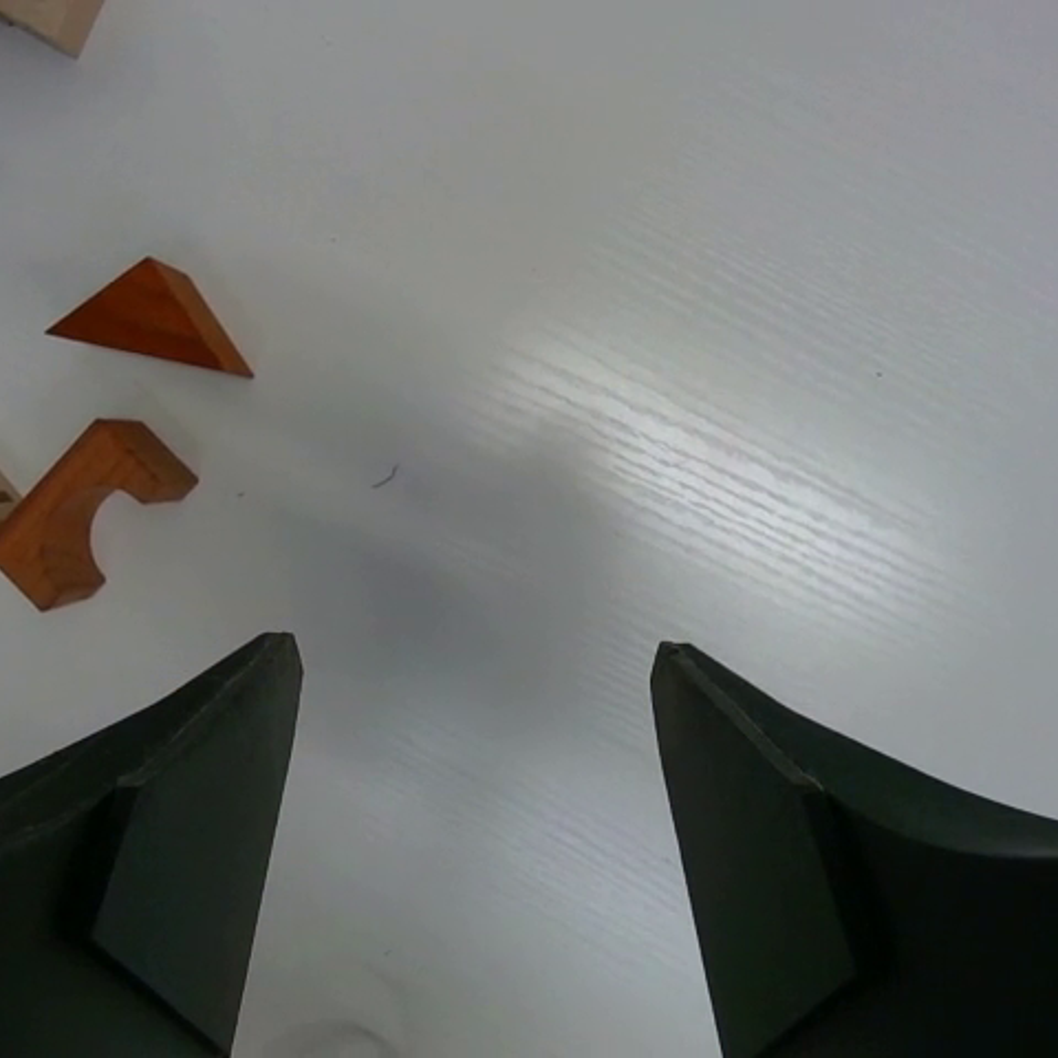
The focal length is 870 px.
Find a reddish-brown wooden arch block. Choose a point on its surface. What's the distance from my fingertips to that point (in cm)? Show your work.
Where the fingertips would meet: pixel (466, 665), depth ≈ 14.9 cm
Reddish-brown wooden arch block: pixel (42, 552), depth ≈ 27.4 cm
Ahead = object depth - fingertip depth = 27.4 - 14.9 = 12.5 cm
Right of the fingertips ≈ -13.7 cm
Down from the fingertips ≈ -1.8 cm
Distance = √(ahead² + right² + down²) = √(12.5² + (-13.7)² + (-1.8)²) = 18.6 cm
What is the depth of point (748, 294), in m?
0.27
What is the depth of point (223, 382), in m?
0.29
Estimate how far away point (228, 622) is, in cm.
30.0
